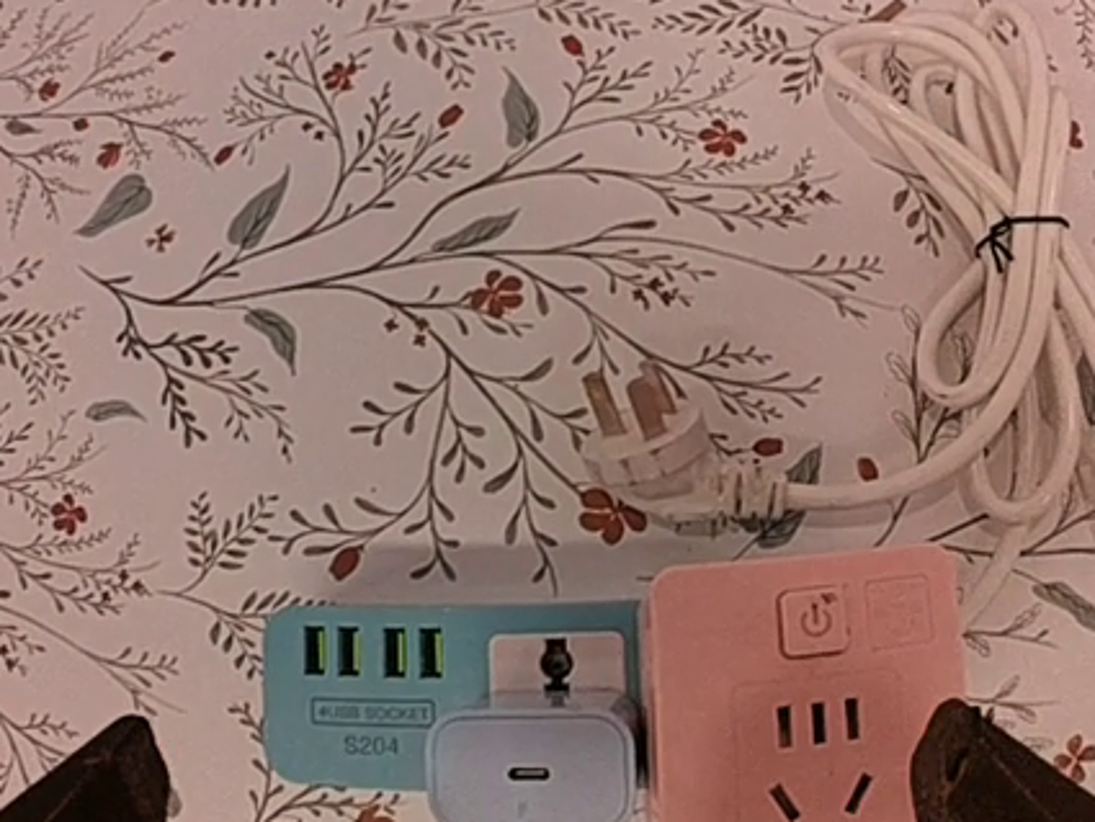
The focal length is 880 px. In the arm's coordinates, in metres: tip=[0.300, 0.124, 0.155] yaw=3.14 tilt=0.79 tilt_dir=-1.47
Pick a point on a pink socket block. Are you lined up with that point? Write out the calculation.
Pink socket block: pixel (797, 671)
Spot straight below the gripper: (578, 714)
Error right in the picture ≈ 0.040 m
Error up in the picture ≈ 0.007 m
Picture right, in the arm's axes = (cos(yaw), sin(yaw)) = (cos(3.14), sin(3.14)) = (-1.000, 0.002)
Picture up, in the arm's axes = (-sin(yaw), cos(yaw)) = (-0.002, -1.000)
Move = error right * picture right + error up * picture up = 0.040 * (-1.000, 0.002) + 0.007 * (-0.002, -1.000) = (-0.040, -0.007) m
Goal = tip + move = (0.300, 0.124) + (-0.040, -0.007) = (0.260, 0.117) m
Distance to move = sqrt((-0.040)^2 + (-0.007)^2) = 0.041 m
Lined up (within 0.02 m)? 0.041 >= 0.02, so no
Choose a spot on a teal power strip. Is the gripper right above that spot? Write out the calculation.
Teal power strip: pixel (356, 678)
Spot straight below the gripper: (578, 714)
Error right in the picture ≈ -0.060 m
Error up in the picture ≈ 0.004 m
Picture right, in the arm's axes = (cos(yaw), sin(yaw)) = (cos(3.14), sin(3.14)) = (-1.000, 0.002)
Picture up, in the arm's axes = (-sin(yaw), cos(yaw)) = (-0.002, -1.000)
Move = error right * picture right + error up * picture up = -0.060 * (-1.000, 0.002) + 0.004 * (-0.002, -1.000) = (0.060, -0.004) m
Goal = tip + move = (0.300, 0.124) + (0.060, -0.004) = (0.360, 0.120) m
Distance to move = sqrt(0.060^2 + (-0.004)^2) = 0.060 m
Lined up (within 0.02 m)? 0.060 >= 0.02, so no
